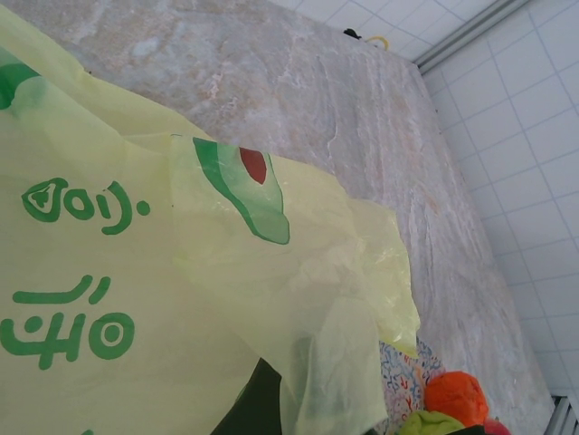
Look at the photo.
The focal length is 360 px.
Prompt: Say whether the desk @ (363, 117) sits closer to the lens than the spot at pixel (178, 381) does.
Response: No

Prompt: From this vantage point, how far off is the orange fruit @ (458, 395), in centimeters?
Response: 36.6 cm

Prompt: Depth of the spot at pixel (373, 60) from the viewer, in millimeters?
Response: 611 mm

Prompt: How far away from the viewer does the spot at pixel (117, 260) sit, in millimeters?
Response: 229 mm

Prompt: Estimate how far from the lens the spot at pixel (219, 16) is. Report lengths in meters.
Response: 0.389 m

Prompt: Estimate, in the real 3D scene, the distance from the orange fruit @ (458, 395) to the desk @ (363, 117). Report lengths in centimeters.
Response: 37.2 cm

